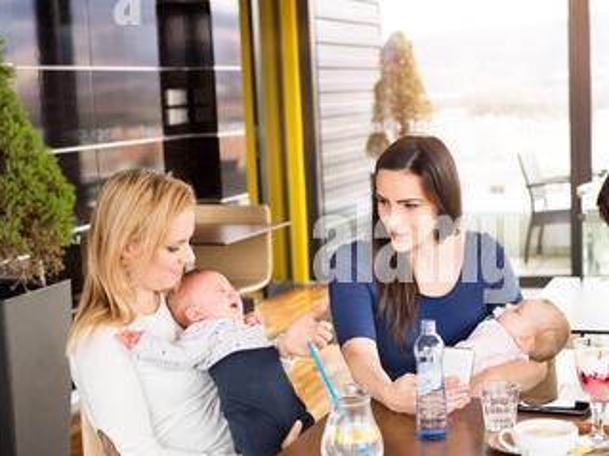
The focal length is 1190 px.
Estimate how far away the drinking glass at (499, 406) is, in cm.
213.9
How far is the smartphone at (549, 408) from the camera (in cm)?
229.7
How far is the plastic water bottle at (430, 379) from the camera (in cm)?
212.3
